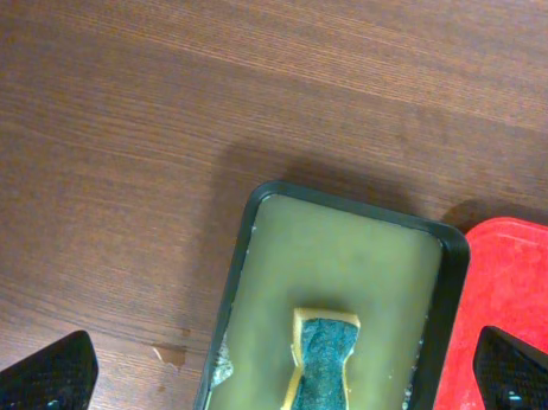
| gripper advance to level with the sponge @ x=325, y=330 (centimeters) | 17.2 |
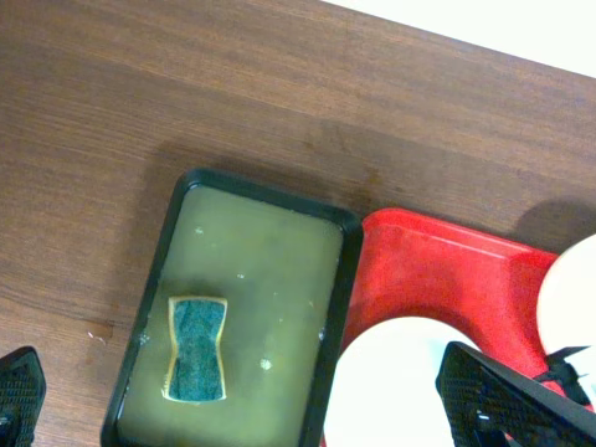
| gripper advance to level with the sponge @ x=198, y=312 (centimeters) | 22.8 |
